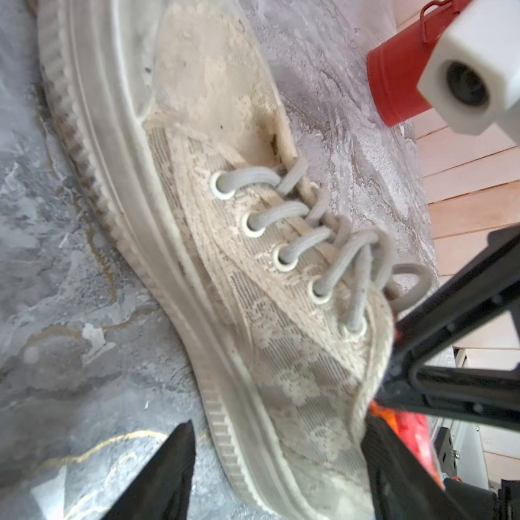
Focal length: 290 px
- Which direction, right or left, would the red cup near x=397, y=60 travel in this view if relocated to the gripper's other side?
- Left.
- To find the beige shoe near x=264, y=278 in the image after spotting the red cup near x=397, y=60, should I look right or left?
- Left.
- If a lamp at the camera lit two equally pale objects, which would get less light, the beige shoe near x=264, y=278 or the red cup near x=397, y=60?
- The red cup.
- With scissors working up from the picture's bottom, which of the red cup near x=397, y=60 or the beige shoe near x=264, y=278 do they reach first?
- The beige shoe.
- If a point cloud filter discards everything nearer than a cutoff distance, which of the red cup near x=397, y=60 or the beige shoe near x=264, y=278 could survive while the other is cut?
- The red cup.
